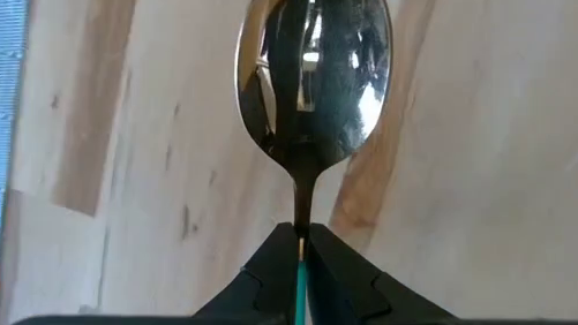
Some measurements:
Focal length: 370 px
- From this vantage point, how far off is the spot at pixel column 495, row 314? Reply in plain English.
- From the viewpoint of this photo, the spot at pixel column 495, row 314 is 13.8 centimeters away.
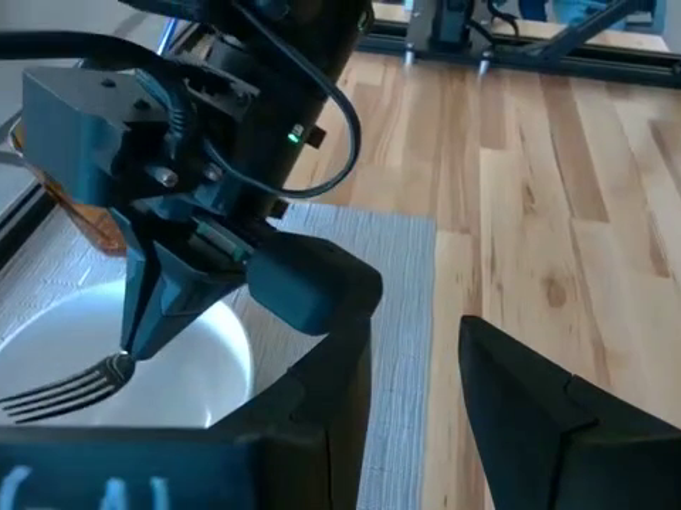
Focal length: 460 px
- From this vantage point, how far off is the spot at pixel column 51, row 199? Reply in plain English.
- From the viewpoint of this photo, the spot at pixel column 51, row 199 is 46.9 centimeters away.
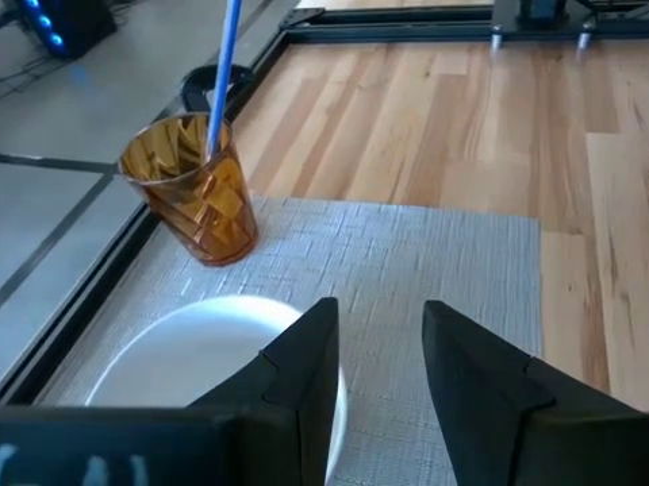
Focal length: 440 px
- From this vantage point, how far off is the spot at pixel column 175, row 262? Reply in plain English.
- From the viewpoint of this photo, the spot at pixel column 175, row 262 is 43.0 centimeters away.
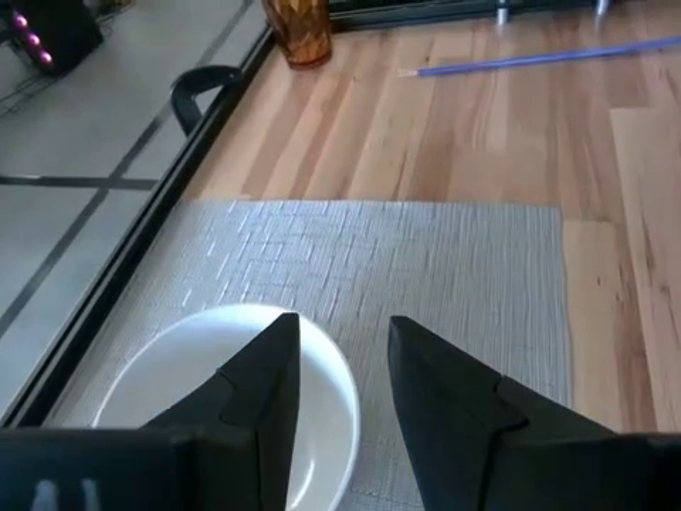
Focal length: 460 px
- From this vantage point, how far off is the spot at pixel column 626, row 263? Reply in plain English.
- From the viewpoint of this photo, the spot at pixel column 626, row 263 is 34.3 centimeters away.
